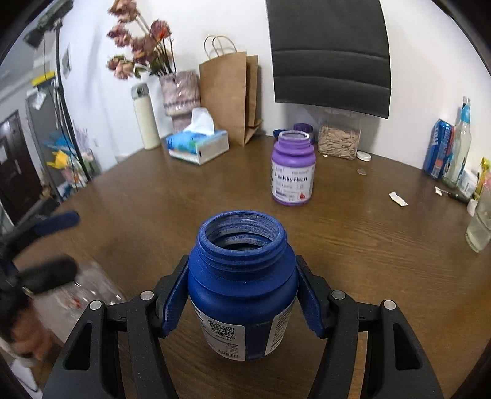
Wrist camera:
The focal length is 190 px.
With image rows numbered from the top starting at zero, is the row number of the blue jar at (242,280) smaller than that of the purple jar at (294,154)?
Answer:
No.
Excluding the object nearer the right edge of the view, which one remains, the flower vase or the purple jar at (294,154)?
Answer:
The flower vase.
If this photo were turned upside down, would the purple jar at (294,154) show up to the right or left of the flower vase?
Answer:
Left.
